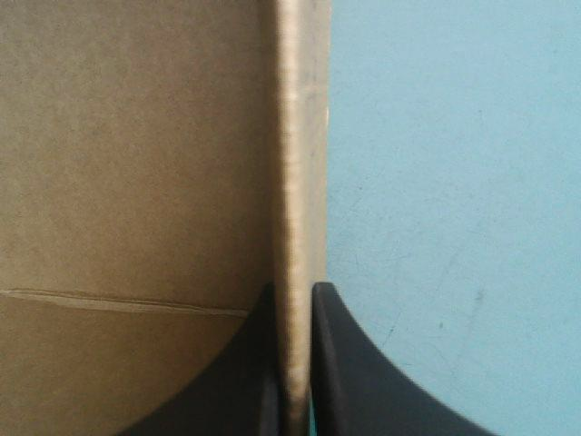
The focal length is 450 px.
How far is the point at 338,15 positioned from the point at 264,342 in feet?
1.056

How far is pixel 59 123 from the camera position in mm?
168

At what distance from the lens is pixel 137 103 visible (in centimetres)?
16.4

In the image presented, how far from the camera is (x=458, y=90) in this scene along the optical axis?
1.184 ft

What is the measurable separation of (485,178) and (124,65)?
0.288m

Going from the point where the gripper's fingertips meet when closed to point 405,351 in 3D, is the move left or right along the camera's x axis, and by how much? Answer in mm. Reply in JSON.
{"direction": "right", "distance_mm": 83}

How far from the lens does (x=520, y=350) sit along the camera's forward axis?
33.7 centimetres

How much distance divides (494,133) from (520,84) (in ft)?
0.161

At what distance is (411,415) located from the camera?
64 mm

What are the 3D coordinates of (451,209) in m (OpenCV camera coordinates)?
(0.125, 0.010, 0.347)

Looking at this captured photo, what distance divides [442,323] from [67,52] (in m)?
0.296

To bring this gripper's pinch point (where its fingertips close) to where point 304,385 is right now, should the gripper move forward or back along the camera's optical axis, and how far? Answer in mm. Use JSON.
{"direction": "back", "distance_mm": 30}

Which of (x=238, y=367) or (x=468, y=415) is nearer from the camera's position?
(x=238, y=367)

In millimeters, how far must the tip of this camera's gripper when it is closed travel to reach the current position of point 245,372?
46

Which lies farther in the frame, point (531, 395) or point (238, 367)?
point (531, 395)

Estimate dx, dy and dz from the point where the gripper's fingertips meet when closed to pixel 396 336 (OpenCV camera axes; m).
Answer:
(0.076, 0.070, 0.206)

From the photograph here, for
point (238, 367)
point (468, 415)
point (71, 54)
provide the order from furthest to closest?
point (468, 415), point (71, 54), point (238, 367)

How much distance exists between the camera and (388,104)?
35.2 centimetres

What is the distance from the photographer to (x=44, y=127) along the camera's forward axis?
6.66 inches

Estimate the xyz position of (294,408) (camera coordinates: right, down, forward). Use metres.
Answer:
(0.001, 0.042, 0.090)

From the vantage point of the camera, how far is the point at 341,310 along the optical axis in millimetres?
101

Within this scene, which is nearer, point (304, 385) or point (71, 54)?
point (304, 385)

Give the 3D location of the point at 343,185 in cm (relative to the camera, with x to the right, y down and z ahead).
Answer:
(4.1, -0.9, 34.0)

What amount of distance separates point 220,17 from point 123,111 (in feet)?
0.161

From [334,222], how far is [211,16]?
206 mm

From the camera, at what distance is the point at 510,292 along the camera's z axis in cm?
34.3

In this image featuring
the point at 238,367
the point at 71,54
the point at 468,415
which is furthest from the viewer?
the point at 468,415
